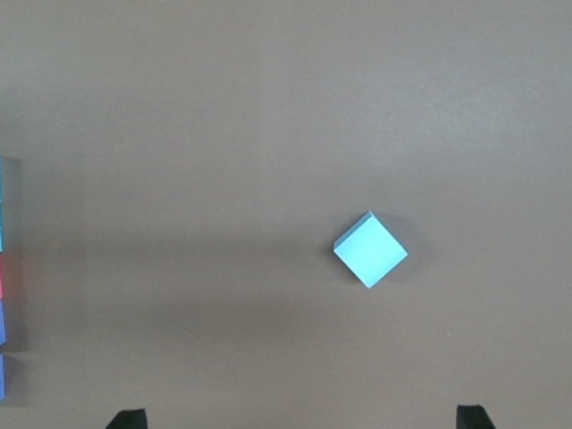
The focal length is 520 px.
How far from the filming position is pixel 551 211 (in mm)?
606

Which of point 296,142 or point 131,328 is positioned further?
point 131,328

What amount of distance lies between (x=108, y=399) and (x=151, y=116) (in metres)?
0.37

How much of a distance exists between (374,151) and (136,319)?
370 millimetres

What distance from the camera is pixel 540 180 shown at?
60.4 cm

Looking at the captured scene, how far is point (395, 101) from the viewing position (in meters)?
0.62

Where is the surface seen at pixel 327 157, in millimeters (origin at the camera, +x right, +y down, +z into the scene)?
(51, -69, 635)

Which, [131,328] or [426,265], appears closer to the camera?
[426,265]

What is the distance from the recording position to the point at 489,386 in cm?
63.9

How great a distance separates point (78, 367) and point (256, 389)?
236 millimetres

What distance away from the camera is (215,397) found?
68.8 cm

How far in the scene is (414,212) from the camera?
628 millimetres

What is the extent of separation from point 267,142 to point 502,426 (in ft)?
1.55

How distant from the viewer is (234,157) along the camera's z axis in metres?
0.65

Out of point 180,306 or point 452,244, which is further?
point 180,306

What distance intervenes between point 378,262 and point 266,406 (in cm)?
25.5

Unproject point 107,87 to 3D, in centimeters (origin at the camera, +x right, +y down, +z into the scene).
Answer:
(-21.5, -15.5, 66.0)

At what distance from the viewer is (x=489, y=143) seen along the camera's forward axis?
0.61m

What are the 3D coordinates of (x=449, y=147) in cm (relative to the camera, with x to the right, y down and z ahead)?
(19.8, -8.0, 61.4)

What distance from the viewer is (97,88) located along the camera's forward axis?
66.2cm

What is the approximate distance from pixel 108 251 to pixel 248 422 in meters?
0.29
